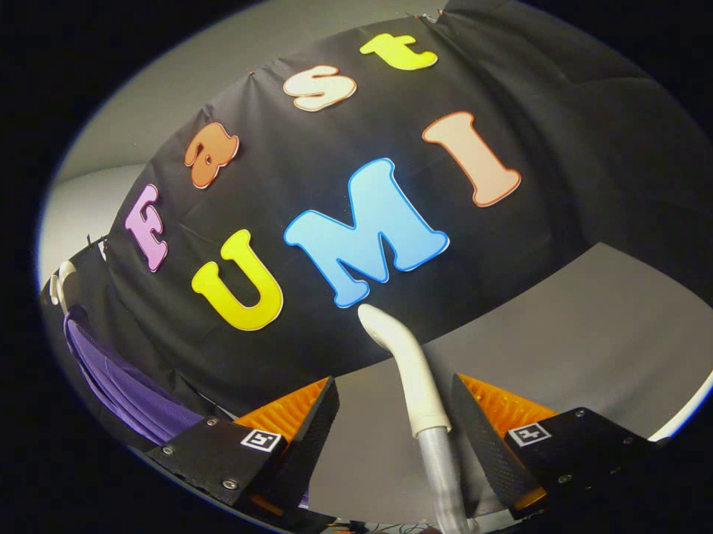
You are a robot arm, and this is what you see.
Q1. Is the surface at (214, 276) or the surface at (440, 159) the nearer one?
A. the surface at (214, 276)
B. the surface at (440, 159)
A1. B

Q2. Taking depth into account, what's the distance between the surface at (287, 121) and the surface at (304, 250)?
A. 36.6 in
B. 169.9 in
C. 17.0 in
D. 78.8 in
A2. C

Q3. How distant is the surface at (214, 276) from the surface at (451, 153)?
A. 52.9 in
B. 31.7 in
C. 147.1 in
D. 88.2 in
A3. B

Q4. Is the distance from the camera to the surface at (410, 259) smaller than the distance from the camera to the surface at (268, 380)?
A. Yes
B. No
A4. A

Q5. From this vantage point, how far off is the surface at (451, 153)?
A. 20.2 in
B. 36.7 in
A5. A

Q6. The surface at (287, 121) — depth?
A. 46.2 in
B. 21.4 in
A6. B

